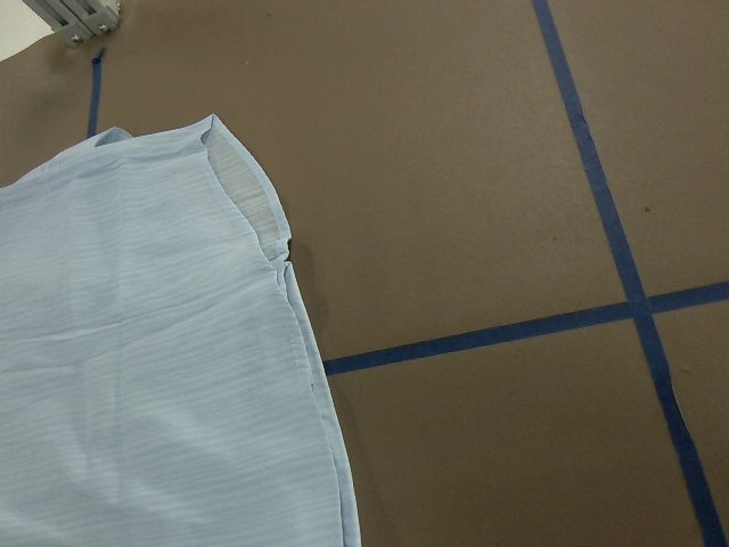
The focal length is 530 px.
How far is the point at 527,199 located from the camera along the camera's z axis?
336 mm

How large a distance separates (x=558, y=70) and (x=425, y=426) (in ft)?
0.835

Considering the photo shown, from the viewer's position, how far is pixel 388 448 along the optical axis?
0.310 meters

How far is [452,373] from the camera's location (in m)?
0.314

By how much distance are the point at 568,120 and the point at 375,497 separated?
0.266 meters

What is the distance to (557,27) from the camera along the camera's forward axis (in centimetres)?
37.3

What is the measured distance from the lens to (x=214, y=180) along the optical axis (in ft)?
1.386

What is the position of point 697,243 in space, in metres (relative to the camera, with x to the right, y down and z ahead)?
(0.188, -0.016, 0.297)

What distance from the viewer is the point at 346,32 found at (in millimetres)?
432

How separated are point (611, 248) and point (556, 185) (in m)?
0.053

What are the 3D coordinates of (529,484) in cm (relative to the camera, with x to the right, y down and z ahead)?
(8.7, 11.4, 28.2)

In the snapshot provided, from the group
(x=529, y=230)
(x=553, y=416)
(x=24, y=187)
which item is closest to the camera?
(x=553, y=416)

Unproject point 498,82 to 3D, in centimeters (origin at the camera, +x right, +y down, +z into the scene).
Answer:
(9.4, -13.4, 37.2)

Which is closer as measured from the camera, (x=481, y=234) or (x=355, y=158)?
(x=481, y=234)

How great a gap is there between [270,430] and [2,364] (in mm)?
251

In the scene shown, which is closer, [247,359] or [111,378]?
[247,359]

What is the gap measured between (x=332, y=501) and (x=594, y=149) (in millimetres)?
270

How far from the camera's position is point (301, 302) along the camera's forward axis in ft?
1.185

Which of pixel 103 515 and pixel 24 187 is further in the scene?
pixel 24 187

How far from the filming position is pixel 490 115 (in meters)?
0.366

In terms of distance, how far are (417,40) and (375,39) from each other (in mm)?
36

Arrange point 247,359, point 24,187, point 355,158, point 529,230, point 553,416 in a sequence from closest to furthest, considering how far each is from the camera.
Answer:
1. point 553,416
2. point 529,230
3. point 247,359
4. point 355,158
5. point 24,187

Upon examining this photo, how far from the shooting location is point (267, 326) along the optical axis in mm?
362
